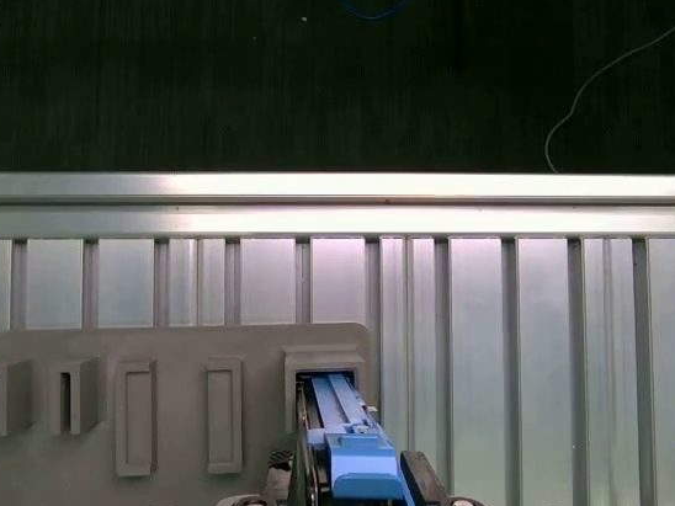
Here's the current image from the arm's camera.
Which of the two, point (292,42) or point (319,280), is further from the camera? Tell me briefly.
Point (292,42), by depth.
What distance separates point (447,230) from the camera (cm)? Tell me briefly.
Maybe 28.5 cm.
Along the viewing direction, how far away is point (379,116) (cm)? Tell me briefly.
Looks like 114.1 cm.
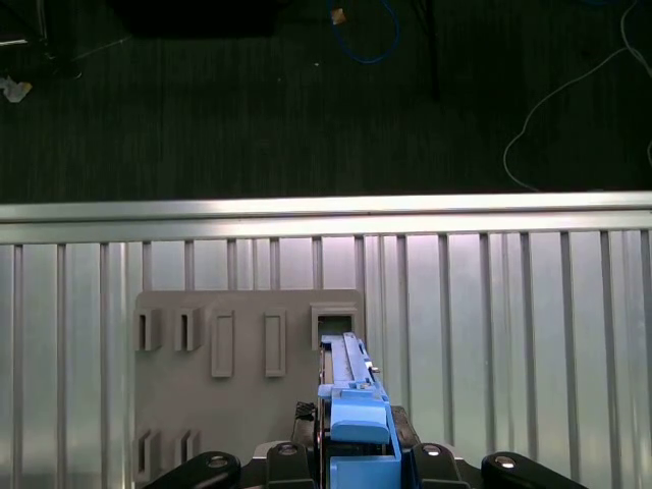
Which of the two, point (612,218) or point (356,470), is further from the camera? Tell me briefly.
Point (612,218), by depth.
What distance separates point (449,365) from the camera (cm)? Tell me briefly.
Maybe 37.9 cm.
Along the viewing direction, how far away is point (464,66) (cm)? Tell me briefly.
Looks like 124.8 cm.
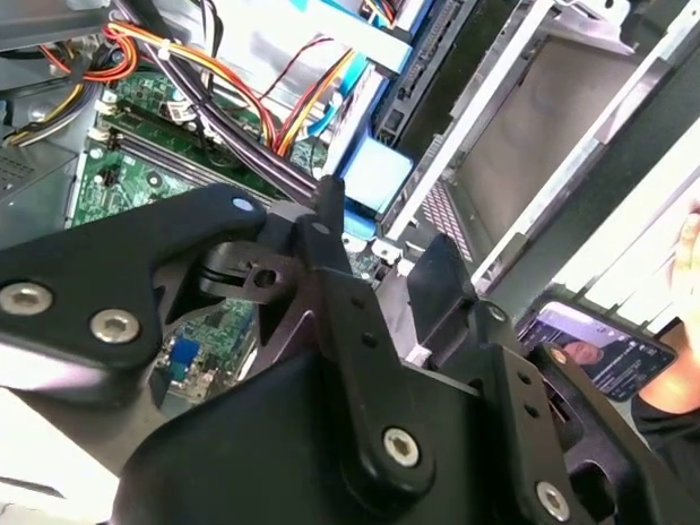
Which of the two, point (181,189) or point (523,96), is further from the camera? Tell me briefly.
Point (181,189), by depth.
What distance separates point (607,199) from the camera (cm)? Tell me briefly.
Maybe 16.8 cm.
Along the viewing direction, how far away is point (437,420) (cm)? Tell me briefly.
Looks like 8.1 cm.
